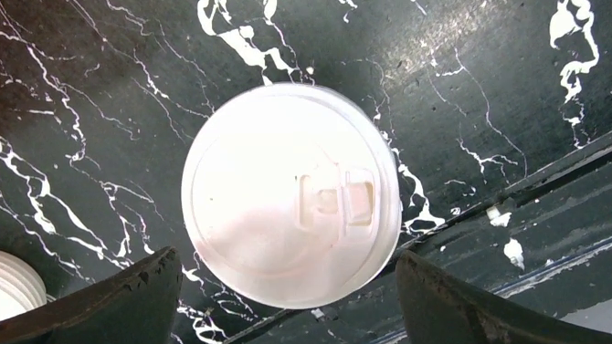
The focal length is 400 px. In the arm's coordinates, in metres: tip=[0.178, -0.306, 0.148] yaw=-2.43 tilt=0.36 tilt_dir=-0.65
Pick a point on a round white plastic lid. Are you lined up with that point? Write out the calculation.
Round white plastic lid: pixel (290, 197)
Spot straight below the gripper: (288, 247)
Gap right in the image ≈ 0.001 m
Gap up in the image ≈ 0.020 m
Image right, in the arm's axes = (cos(yaw), sin(yaw)) = (cos(-2.43), sin(-2.43)) = (-0.757, -0.653)
Image up, in the arm's axes = (-sin(yaw), cos(yaw)) = (0.653, -0.757)
Move = gap right × image right + gap up × image up = 0.001 × (-0.757, -0.653) + 0.020 × (0.653, -0.757) = (0.012, -0.016) m
Target = tip + move = (0.178, -0.306) + (0.012, -0.016) = (0.190, -0.322) m
Distance to move = √(0.012² + (-0.016)²) = 0.02000 m
Lined up (within 0.02 m)? 0.02000 ≥ 0.02, so no
